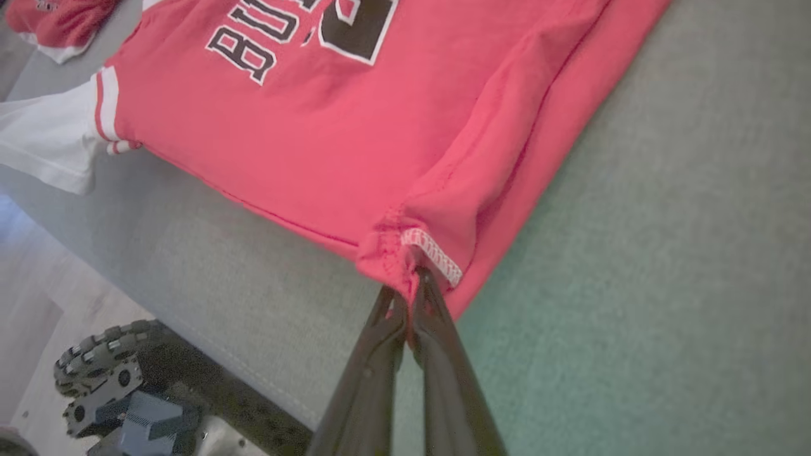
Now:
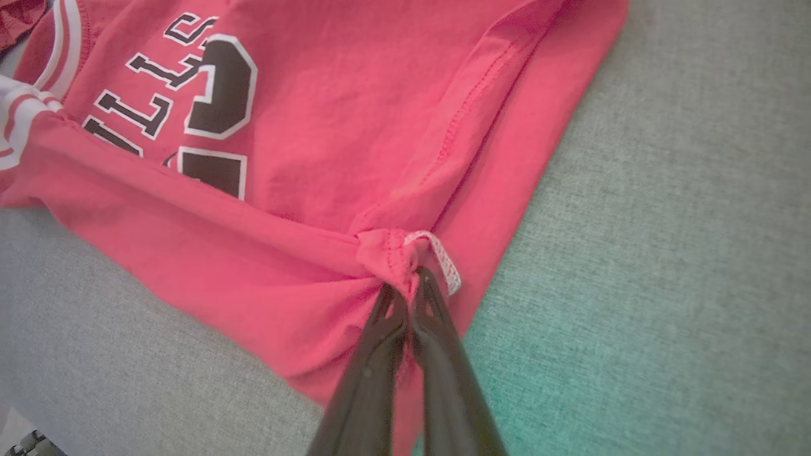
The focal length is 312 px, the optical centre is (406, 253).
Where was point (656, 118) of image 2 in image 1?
[735, 53]
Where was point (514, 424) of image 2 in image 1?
[619, 261]
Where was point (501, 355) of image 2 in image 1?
[611, 210]
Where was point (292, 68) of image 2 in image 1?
out of view
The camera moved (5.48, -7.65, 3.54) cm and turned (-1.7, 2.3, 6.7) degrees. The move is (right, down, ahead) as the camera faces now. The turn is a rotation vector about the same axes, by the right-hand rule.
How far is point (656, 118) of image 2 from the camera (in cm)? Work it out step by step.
Same point in image 1: (735, 53)
Lens distortion: too large to triangulate
Depth ≈ 12.3 cm
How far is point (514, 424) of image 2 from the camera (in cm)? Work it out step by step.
Same point in image 1: (619, 261)
Lens distortion: small
Corrected for the turn = (619, 261) rotated by (1.7, -2.3, -6.7) degrees = (600, 228)
Parallax in y = 228 - 424 = -196 px
Pixels from centre = 228 - 253 = -25 px
Depth = (focal length · move down - pixels from centre · move ahead) / parallax = (312 · (-7.65) - (-25) · 3.54) / (-196) = (-2386.8 - (-88.5)) / (-196) = -2298.3 / (-196) = 11.7 cm
